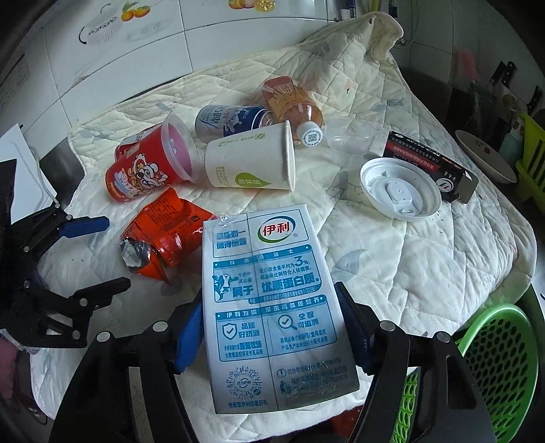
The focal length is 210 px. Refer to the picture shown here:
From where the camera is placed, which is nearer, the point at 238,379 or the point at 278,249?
the point at 238,379

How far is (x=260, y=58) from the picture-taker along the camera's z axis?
324mm

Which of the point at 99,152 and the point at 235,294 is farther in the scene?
the point at 99,152

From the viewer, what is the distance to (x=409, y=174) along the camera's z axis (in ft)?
0.67

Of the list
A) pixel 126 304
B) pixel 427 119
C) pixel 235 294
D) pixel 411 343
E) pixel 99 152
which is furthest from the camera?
pixel 99 152

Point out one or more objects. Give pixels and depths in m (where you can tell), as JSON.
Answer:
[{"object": "green basket", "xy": [494, 358]}, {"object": "milk carton", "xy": [273, 300], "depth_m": 0.092}]

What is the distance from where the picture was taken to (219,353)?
3.10 inches

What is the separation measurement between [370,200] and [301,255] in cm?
12.5

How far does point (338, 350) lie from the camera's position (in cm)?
7.5

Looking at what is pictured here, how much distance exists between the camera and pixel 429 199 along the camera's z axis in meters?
0.18

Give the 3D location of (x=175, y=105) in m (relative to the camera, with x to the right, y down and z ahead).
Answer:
(-0.199, -0.261, 0.343)

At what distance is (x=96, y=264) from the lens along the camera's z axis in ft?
0.58

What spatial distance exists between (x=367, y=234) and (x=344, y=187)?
6.5cm

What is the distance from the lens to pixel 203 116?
25.6 cm

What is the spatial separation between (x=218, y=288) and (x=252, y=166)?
0.396 ft

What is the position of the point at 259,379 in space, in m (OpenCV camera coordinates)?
(-0.005, 0.061, 0.071)

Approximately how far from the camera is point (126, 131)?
33.3 cm

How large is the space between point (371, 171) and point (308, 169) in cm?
7.6
